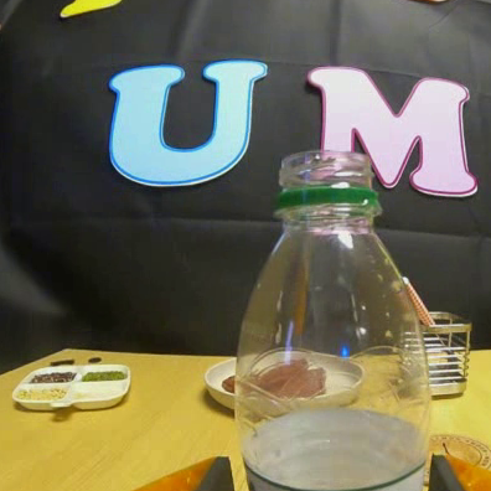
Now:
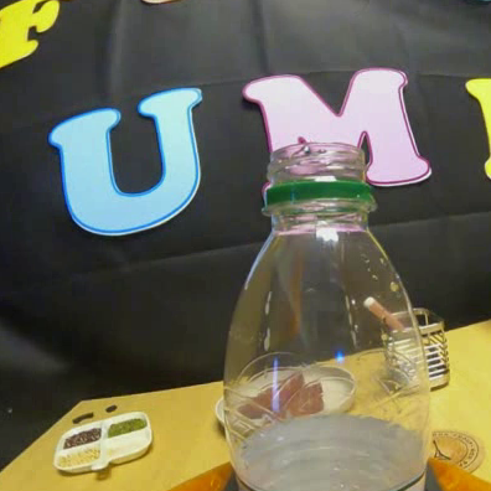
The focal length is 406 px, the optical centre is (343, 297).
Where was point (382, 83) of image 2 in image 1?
[444, 95]
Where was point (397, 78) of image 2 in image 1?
[459, 93]
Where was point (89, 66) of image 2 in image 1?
[166, 25]
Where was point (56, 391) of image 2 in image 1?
[45, 333]
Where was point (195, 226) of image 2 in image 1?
[229, 194]
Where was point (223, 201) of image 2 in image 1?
[266, 176]
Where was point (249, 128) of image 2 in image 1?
[306, 110]
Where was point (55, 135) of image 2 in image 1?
[116, 81]
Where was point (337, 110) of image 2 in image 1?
[396, 111]
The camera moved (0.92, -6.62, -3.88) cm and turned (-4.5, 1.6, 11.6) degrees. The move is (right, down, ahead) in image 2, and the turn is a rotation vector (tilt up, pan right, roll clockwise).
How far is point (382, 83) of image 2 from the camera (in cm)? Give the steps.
Match in image 1: (444, 95)
Lens distortion: too large to triangulate
Estimated depth ≈ 74.8 cm
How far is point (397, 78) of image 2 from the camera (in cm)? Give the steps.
Match in image 1: (459, 93)
Lens distortion: too large to triangulate
Estimated depth ≈ 75.3 cm
